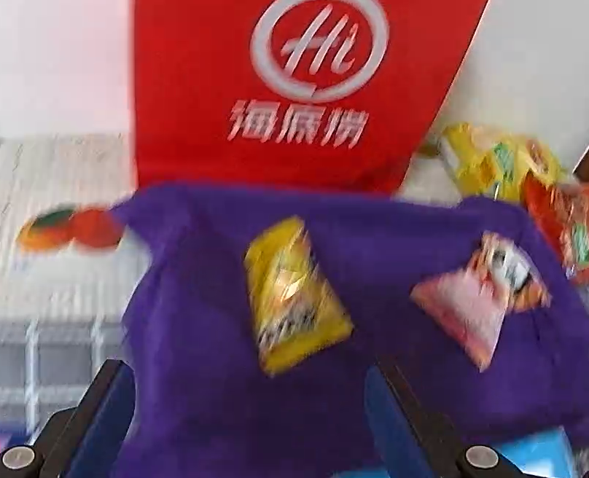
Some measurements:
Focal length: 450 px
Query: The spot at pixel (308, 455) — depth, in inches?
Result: about 9.3 in
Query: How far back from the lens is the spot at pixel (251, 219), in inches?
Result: about 12.9 in
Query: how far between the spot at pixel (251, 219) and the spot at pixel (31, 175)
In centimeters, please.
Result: about 19.7 cm
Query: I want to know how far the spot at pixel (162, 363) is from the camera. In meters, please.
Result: about 0.225 m
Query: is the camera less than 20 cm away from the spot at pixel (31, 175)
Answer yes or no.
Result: no
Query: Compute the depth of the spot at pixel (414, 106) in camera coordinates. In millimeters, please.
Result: about 313 mm
